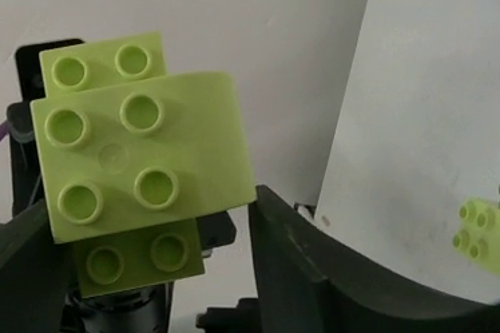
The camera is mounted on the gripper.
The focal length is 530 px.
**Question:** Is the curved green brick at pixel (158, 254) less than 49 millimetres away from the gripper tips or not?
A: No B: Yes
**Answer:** B

